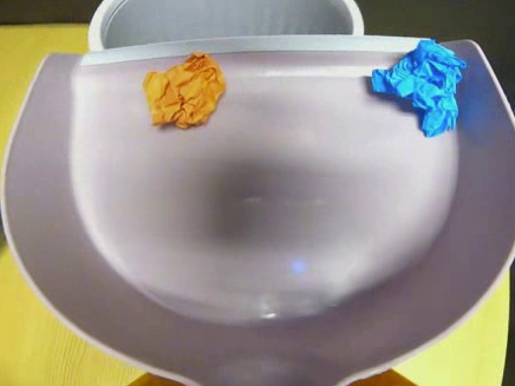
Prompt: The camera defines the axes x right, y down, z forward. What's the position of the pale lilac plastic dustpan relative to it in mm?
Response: (0, 34, 155)

